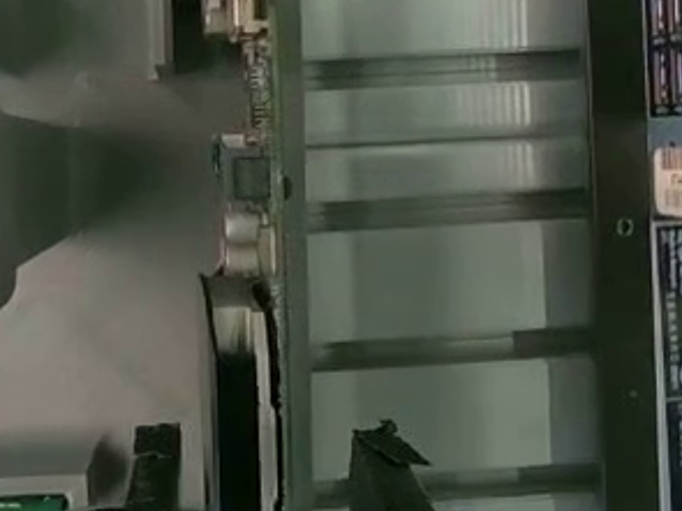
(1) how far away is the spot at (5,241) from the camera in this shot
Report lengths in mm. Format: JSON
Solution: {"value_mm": 112}
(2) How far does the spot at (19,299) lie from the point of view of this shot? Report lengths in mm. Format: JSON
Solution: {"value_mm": 244}
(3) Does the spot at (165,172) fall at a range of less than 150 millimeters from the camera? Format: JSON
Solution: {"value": false}
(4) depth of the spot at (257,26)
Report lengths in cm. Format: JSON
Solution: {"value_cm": 16.7}
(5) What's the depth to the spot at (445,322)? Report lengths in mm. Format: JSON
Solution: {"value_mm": 267}
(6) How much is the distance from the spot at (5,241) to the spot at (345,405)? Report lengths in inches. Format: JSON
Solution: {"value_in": 6.5}
